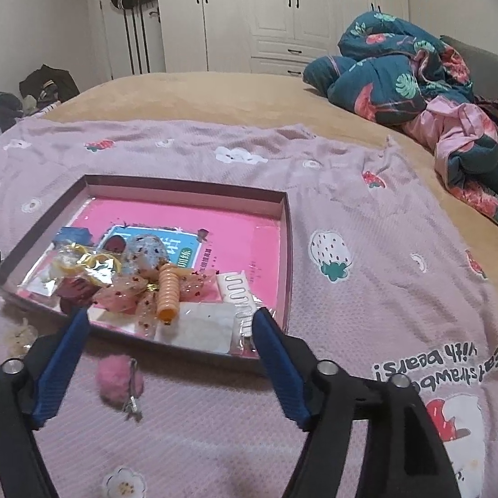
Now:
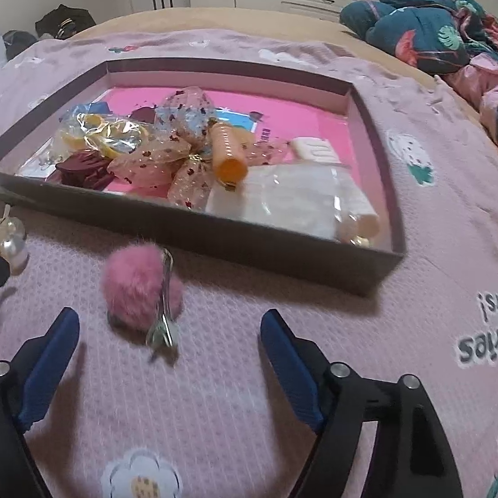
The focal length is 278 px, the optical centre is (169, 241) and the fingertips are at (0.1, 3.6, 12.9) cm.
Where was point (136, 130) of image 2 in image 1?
[110, 262]
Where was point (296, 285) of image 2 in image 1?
[215, 373]
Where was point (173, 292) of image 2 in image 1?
[137, 381]
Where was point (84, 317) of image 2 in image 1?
[85, 395]
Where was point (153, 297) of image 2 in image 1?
[125, 387]
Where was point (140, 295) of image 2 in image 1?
[117, 386]
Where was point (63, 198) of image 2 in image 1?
[64, 321]
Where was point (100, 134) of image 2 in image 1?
[84, 265]
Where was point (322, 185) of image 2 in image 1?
[225, 320]
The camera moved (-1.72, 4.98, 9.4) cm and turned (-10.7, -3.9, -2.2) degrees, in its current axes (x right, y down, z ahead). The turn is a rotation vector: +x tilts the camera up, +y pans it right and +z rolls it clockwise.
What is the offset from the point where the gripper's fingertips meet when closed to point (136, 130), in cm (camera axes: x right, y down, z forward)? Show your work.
Match in image 1: (110, 262)
Lens distortion: too large to triangulate
Depth ≈ 20.0 cm
Right of the camera ≈ -2.6 cm
Down from the camera ≈ -8.5 cm
From the fingertips = (right, down, depth) − fingertips = (-2.6, -8.5, 20.0) − (0.1, 3.6, 12.9) = (-2.7, -12.1, 7.1) cm
Would the fingertips close on that exact spot? no
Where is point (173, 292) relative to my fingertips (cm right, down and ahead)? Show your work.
Match in image 1: (137, 381)
Lens distortion: too large to triangulate
Depth ≈ 13.0 cm
Right of the camera = (x − centre x) × depth / focal length = (173 − 169) × 13.0 / 278 = 0.2 cm
Down from the camera = (y − centre y) × depth / focal length = (292 − 241) × 13.0 / 278 = 2.4 cm
From the fingertips = (right, down, depth) − fingertips = (0.2, 2.4, 13.0) − (0.1, 3.6, 12.9) = (0.1, -1.2, 0.1) cm
Would the fingertips close on that exact spot? maybe
